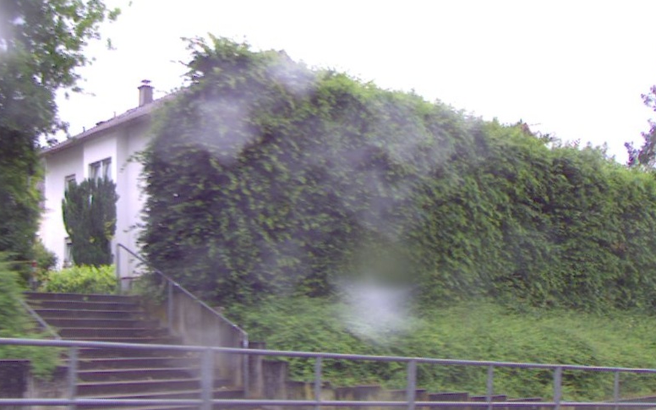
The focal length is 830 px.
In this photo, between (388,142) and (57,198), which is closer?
(388,142)

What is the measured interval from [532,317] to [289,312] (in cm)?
682

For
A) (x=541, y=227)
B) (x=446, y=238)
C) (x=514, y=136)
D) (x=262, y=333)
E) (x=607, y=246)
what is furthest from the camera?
(x=607, y=246)

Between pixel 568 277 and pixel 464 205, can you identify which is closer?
pixel 464 205

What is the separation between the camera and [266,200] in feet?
45.3

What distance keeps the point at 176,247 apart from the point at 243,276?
4.18 ft

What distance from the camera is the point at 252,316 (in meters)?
13.3

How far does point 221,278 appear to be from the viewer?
13417 millimetres

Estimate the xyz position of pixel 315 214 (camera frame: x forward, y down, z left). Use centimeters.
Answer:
(1472, 17, 25)

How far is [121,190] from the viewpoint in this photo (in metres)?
33.9

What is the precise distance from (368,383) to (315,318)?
1296 millimetres

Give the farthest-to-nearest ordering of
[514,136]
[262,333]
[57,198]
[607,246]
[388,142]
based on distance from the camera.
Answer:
[57,198]
[607,246]
[514,136]
[388,142]
[262,333]

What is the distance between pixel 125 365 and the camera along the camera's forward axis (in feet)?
38.4

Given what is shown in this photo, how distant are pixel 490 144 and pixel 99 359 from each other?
10.4 meters

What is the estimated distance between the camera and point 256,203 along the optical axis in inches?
546

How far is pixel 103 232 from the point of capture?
3163 cm

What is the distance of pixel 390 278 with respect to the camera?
1646 centimetres

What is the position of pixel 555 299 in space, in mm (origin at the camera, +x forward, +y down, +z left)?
(21029, 2278, -5539)

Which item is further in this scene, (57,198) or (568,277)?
(57,198)

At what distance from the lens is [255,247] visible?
14.0 meters

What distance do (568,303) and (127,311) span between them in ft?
39.5

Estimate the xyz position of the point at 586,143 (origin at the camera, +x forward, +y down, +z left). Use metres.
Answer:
(25.92, -1.67, -7.52)

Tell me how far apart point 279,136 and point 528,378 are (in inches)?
255
